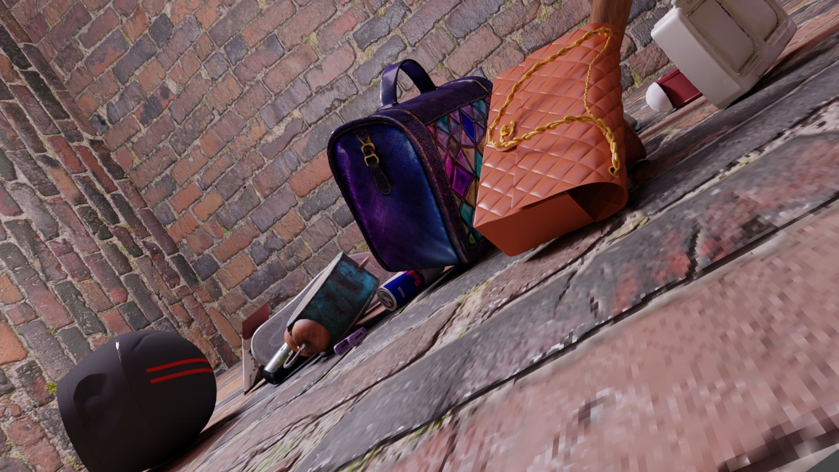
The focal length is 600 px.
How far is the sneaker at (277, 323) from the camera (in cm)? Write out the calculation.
Edges: (250, 348), (376, 260)
Physical size parallel to the image plane ≈ 23.1 cm
Size in the image = √((376 − 250)² + (348 − 260)²) = 154 px
Distance from the camera = focal length × physical size / size in the image = 600 × 23.1 / 154 = 90.0 cm
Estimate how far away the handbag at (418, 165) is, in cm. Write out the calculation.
Edges: (408, 59), (408, 270)
Physical size parallel to the image plane ≈ 23.9 cm
Size in the image = 270 − 59 = 211 px
Distance from the camera = focal length × physical size / size in the image = 600 × 23.9 / 211 = 68.0 cm
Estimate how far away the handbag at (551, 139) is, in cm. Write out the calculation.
Edges: (608, 24), (508, 255)
Physical size parallel to the image plane ≈ 19.1 cm
Size in the image = √((608 − 508)² + (255 − 24)²) = 252 px
Distance from the camera = focal length × physical size / size in the image = 600 × 19.1 / 252 = 45.5 cm
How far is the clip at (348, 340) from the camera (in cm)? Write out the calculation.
Edges: (335, 353), (366, 330)
Physical size parallel to the image plane ≈ 4.1 cm
Size in the image = √((366 − 335)² + (353 − 330)²) = 39 px
Distance from the camera = focal length × physical size / size in the image = 600 × 4.1 / 39 = 63.1 cm
